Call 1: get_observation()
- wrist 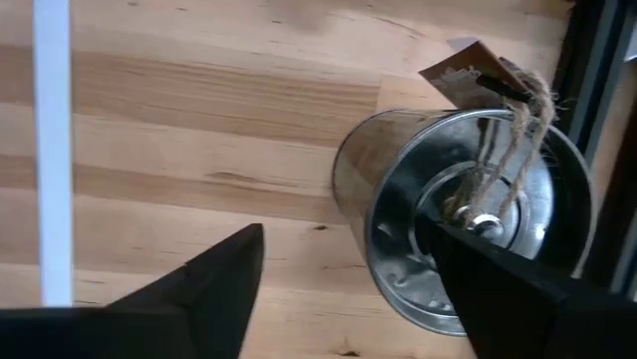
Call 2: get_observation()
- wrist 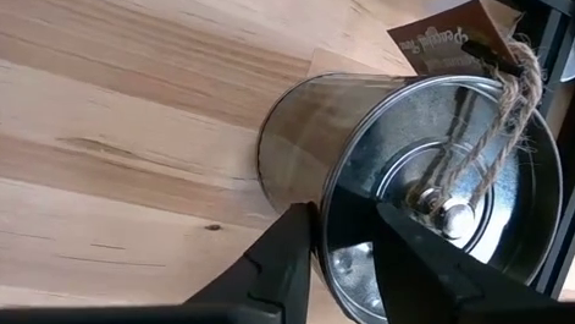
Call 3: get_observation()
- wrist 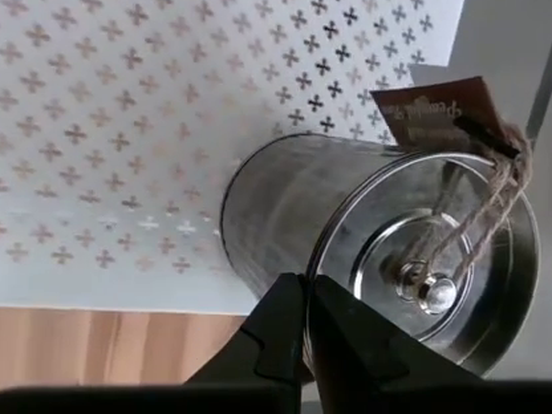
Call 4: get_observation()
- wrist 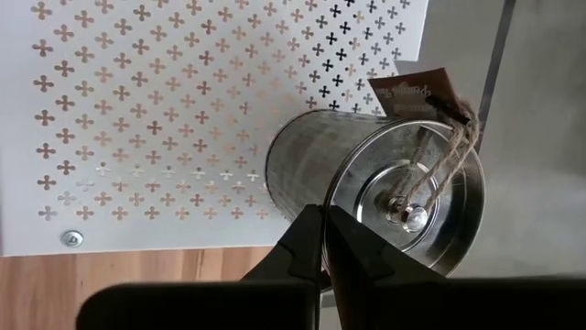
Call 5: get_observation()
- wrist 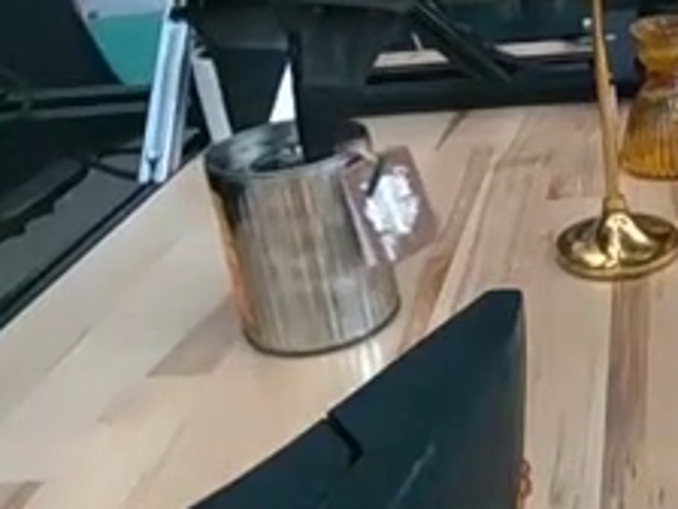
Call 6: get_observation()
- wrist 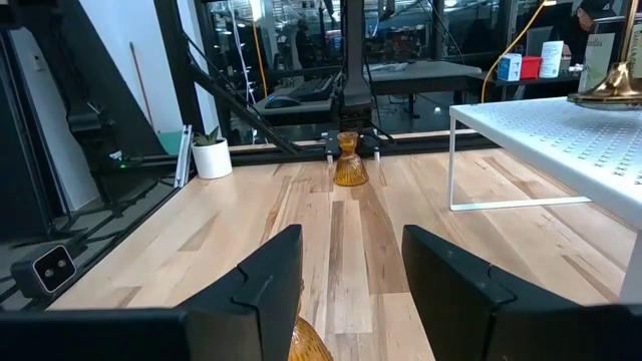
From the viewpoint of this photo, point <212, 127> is 78.8 cm away.
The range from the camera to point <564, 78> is 225.8 cm.
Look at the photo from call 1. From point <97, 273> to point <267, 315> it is 9.6 cm.
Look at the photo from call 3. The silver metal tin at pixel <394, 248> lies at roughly 12.5 cm from the camera.
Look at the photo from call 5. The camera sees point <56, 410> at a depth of 49.5 cm.
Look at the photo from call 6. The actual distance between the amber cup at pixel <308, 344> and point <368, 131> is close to 58.4 cm.
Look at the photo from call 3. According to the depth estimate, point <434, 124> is 12.8 cm from the camera.
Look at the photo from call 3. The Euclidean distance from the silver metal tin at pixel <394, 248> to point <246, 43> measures 10.0 cm.
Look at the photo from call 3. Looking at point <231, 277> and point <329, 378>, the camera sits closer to point <329, 378>.
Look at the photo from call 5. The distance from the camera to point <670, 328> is 44.1 cm.
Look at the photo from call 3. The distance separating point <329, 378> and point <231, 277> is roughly 11.4 cm.
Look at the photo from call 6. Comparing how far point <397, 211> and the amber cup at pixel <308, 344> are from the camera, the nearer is the amber cup at pixel <308, 344>.
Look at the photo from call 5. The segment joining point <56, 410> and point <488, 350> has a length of 43.1 cm.
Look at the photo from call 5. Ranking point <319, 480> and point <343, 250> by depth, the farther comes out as point <343, 250>.
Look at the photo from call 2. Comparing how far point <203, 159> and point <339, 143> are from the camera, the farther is point <203, 159>.
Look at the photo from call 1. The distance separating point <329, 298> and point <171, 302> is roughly 14.5 cm.
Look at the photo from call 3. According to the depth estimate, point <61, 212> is 16.0 cm from the camera.
